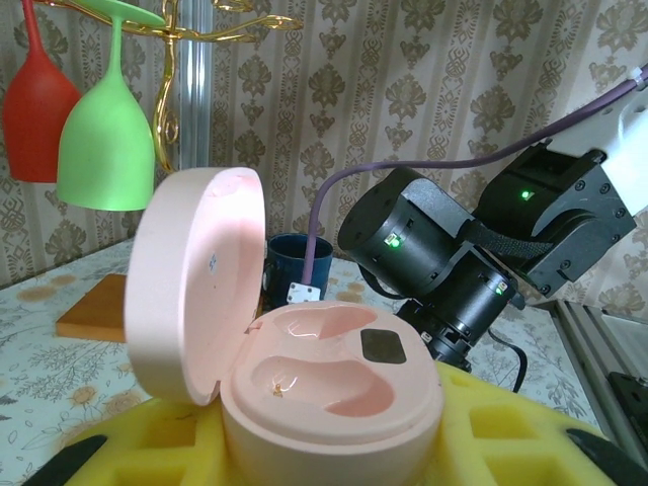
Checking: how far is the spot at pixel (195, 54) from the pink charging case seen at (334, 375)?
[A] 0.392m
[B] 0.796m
B

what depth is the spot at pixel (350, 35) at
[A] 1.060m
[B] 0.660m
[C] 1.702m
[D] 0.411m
B

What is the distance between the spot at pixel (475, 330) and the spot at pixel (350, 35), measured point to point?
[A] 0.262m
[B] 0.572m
B

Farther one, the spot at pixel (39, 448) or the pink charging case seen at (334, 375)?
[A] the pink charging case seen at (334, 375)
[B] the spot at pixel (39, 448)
B

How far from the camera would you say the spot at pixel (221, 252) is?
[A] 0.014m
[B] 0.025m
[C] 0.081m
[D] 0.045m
C

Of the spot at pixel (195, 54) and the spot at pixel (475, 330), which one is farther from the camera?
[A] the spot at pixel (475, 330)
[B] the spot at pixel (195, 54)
B

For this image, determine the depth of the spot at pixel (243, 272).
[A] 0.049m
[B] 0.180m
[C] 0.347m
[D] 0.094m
D

